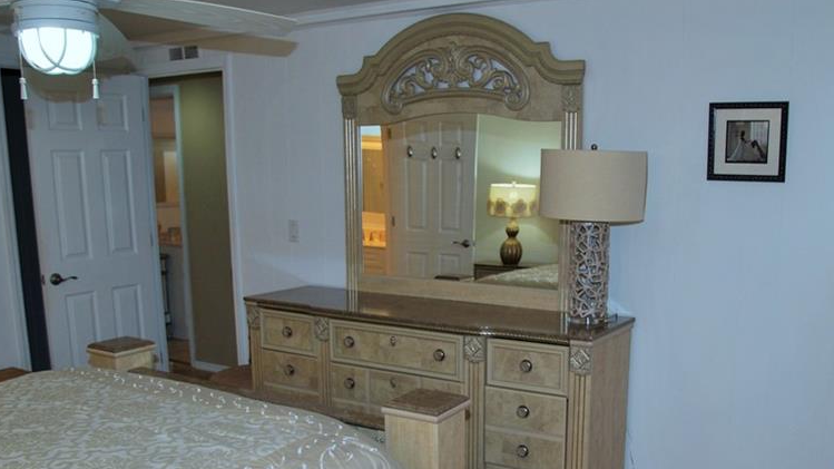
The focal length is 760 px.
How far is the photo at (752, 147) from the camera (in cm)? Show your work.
Edge pixels: (707, 141), (787, 141)
Actual span ≈ 31.5 cm
Apparent span = 787 − 707 = 80 px
Depth = focal length × actual span / apparent span = 760 × 31.5 / 80 = 299.2 cm
